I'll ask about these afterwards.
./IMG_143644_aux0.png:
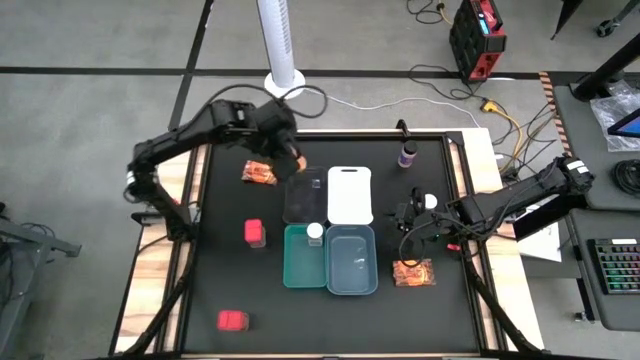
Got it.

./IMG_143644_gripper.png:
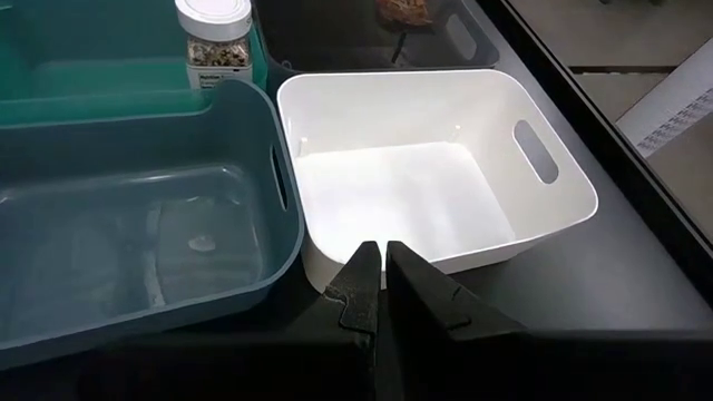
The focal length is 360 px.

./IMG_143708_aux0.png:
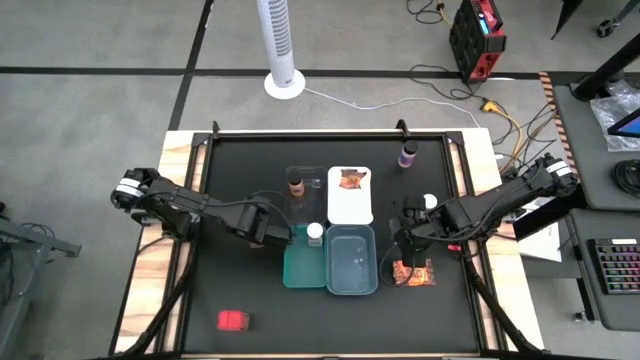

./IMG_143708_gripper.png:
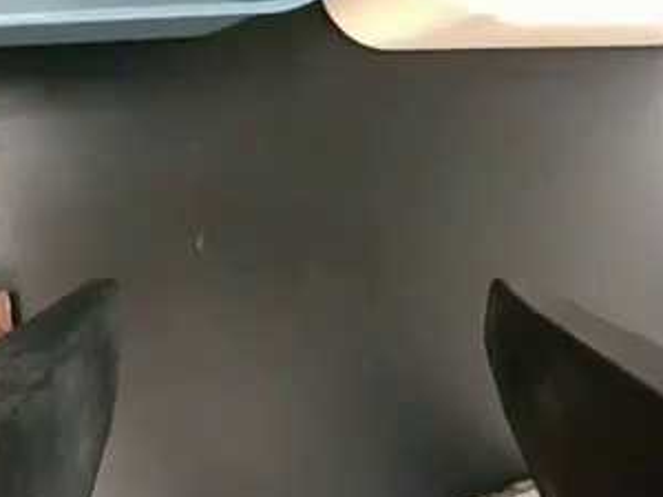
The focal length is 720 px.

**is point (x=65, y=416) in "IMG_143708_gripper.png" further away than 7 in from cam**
no

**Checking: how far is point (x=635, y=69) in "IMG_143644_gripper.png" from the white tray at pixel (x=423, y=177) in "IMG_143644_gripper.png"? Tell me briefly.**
Straight-line distance, point (x=635, y=69) in "IMG_143644_gripper.png" to the white tray at pixel (x=423, y=177) in "IMG_143644_gripper.png": 103.9 in.

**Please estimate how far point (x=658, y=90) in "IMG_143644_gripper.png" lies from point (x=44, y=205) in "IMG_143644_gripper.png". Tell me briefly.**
Measured point to point, point (x=658, y=90) in "IMG_143644_gripper.png" and point (x=44, y=205) in "IMG_143644_gripper.png" are 63.0 in apart.

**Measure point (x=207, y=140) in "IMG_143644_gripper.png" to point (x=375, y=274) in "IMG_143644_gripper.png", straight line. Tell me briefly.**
Taking depth into account, point (x=207, y=140) in "IMG_143644_gripper.png" and point (x=375, y=274) in "IMG_143644_gripper.png" are 8.7 in apart.

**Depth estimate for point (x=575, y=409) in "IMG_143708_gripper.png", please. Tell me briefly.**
Along the camera's viewing axis, point (x=575, y=409) in "IMG_143708_gripper.png" is 3.5 in out.

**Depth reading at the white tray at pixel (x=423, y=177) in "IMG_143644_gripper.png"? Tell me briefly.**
Looking through the camera, the white tray at pixel (x=423, y=177) in "IMG_143644_gripper.png" is about 12.6 in away.

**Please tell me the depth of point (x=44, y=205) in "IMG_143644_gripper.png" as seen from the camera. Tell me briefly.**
From where the picture was taken, point (x=44, y=205) in "IMG_143644_gripper.png" is about 9.4 in away.

